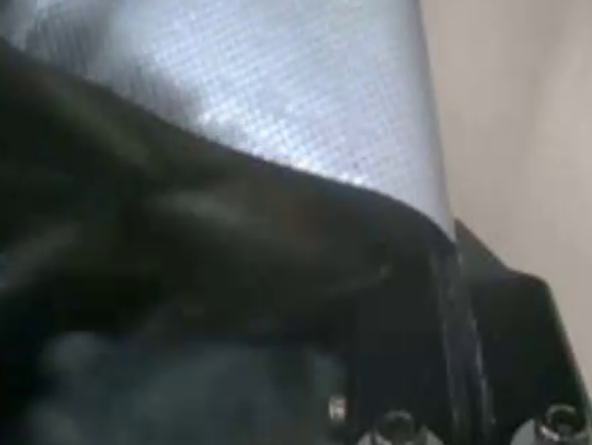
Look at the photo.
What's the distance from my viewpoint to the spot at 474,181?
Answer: About 50.3 centimeters.
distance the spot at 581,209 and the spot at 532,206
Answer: About 3.7 centimeters.
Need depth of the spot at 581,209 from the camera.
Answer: About 46.4 centimeters.
